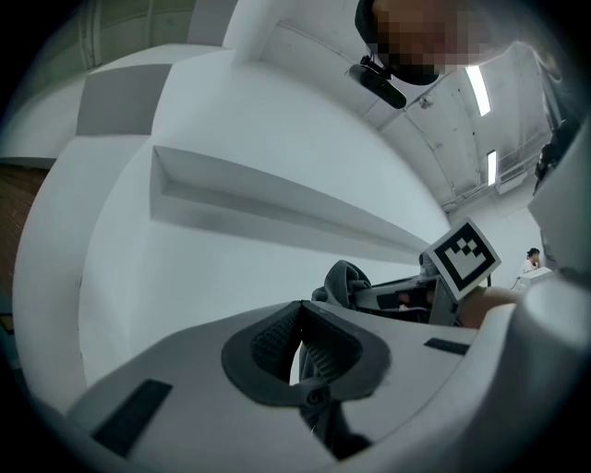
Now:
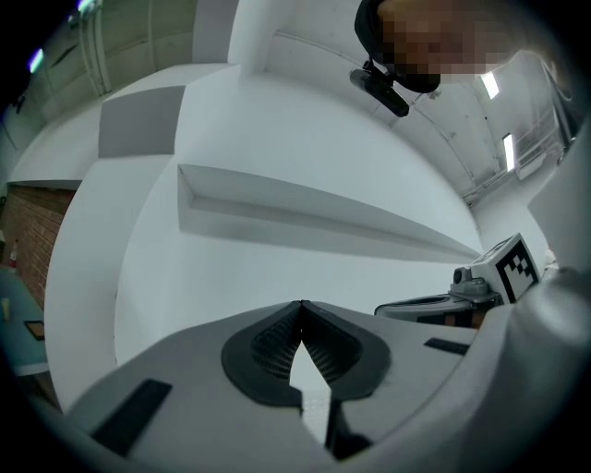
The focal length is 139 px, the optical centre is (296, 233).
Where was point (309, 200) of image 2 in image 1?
[289, 194]
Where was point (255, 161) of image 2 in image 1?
[235, 148]
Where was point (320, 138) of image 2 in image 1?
[307, 132]
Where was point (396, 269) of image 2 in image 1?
[372, 269]
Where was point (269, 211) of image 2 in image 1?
[246, 202]
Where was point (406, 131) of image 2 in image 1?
[393, 137]
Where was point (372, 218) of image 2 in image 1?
[351, 217]
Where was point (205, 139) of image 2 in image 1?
[186, 121]
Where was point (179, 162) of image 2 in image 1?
[155, 143]
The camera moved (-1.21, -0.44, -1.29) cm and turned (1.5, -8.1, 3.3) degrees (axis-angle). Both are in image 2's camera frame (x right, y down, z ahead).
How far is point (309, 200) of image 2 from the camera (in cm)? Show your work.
In image 1: (289, 194)
Lens distortion: small
Without the rotation = (289, 194) rotated by (-1.5, 8.1, -3.3) degrees = (307, 198)
Shift in x = 307 - 309 = -2 px, too small to triangulate
Estimated depth ~ 45.8 cm
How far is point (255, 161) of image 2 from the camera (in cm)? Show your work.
In image 1: (235, 148)
Lens distortion: too large to triangulate
Estimated depth ~ 37.6 cm
